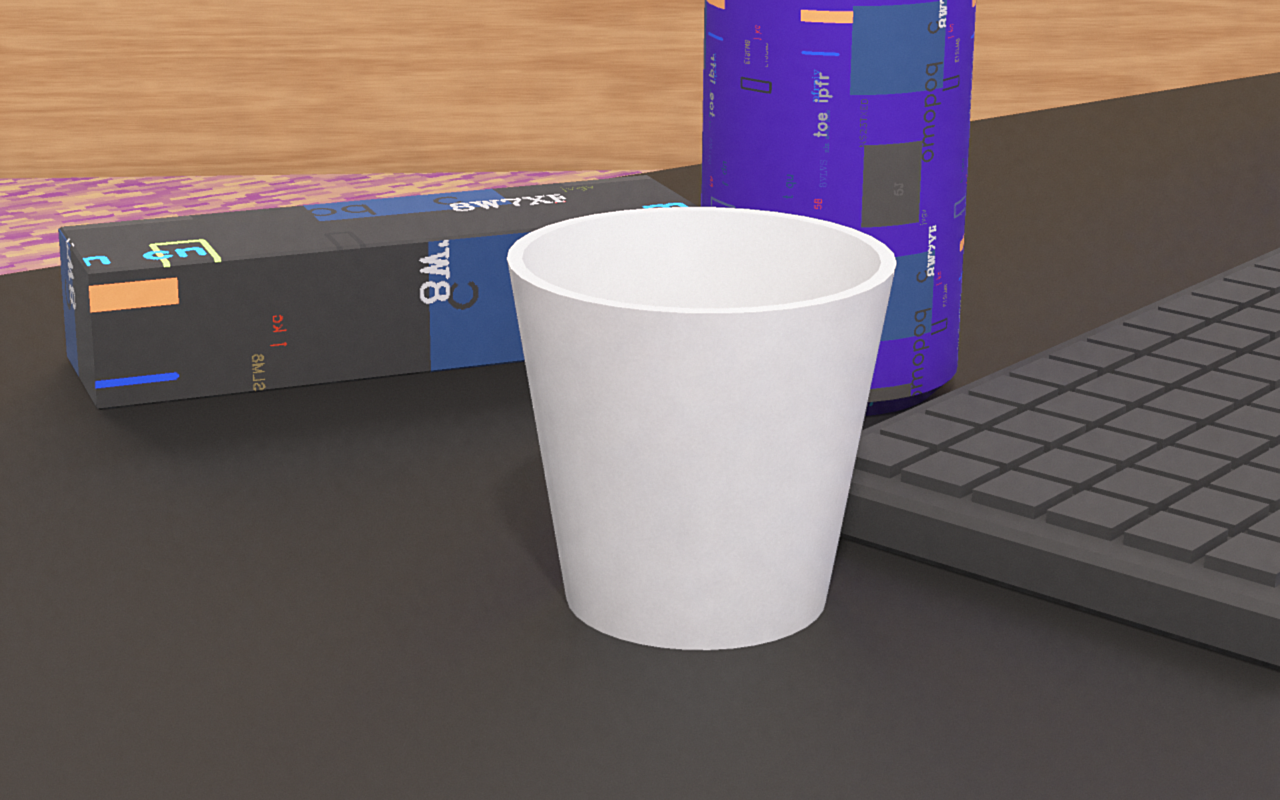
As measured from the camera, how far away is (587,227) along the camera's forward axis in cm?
54.0

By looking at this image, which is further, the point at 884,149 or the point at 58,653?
the point at 884,149

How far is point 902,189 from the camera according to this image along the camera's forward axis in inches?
24.65

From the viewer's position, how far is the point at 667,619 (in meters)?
0.510

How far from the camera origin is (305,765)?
463mm

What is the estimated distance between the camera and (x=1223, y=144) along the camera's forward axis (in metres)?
0.947

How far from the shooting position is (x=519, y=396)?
663 millimetres

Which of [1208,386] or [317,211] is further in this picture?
[317,211]

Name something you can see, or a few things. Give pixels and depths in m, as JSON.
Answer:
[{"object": "box", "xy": [310, 289], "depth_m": 0.660}]

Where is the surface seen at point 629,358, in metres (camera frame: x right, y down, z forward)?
(-0.002, -0.008, 0.484)

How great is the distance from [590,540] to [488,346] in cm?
18.1

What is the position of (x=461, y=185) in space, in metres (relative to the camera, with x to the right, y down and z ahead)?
(-0.241, -0.290, 3.375)

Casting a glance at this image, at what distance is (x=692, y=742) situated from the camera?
47.3 centimetres

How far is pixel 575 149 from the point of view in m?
3.449

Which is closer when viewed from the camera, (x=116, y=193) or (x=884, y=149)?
(x=884, y=149)

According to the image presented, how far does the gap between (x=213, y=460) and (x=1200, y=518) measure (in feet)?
0.782

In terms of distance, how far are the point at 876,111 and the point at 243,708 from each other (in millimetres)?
230

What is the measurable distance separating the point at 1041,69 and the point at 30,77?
1.380 meters
